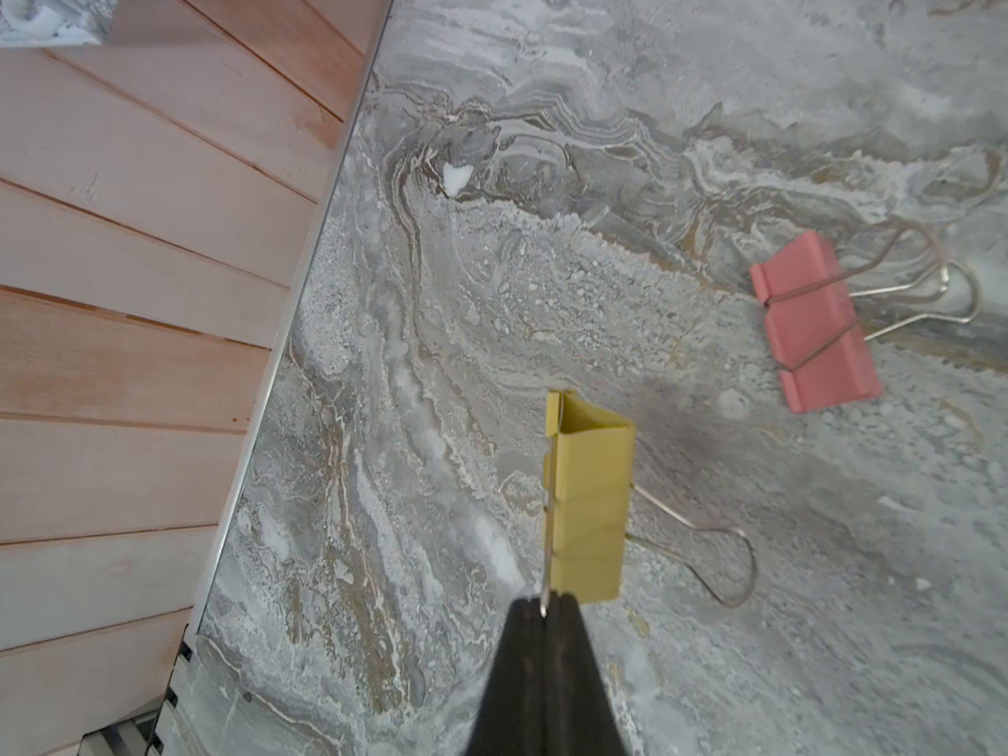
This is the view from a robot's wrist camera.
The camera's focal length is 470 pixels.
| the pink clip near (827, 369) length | 2.0in. |
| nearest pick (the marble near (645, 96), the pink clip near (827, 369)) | The pink clip. |
